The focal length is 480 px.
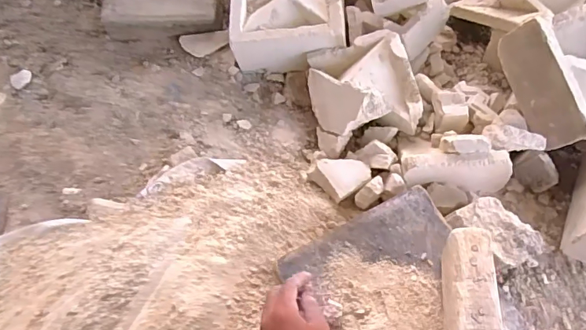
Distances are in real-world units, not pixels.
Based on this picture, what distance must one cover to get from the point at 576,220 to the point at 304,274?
43.6cm

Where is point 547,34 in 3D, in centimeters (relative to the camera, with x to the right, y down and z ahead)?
(37.8, -19.4, 67.0)

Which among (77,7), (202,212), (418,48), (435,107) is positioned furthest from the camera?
(77,7)

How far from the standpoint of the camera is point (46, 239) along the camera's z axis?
2.471 ft

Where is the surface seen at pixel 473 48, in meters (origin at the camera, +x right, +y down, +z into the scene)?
(0.364, -0.234, 0.924)

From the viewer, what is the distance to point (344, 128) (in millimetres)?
767

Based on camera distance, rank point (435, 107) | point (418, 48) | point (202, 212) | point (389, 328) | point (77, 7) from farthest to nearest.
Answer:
point (77, 7), point (418, 48), point (435, 107), point (202, 212), point (389, 328)

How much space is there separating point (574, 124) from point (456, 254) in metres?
0.31

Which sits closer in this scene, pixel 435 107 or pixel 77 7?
pixel 435 107

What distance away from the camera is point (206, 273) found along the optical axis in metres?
0.64

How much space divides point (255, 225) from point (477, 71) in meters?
0.54

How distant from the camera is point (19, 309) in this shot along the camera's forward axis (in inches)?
26.69

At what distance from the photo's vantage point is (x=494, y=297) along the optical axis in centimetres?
49.8

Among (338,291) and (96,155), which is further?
(96,155)

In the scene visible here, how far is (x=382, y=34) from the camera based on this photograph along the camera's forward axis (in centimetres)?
80.0

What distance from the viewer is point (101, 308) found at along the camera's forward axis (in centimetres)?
61.8

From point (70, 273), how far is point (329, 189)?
1.223 feet

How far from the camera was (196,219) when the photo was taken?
700 mm

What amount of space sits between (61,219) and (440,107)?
62.2cm

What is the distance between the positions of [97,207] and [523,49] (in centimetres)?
70.0

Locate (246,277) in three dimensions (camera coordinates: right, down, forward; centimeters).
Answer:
(-5.9, 15.1, 64.8)

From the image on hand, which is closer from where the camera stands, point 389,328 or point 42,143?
point 389,328

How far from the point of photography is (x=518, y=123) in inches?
29.04
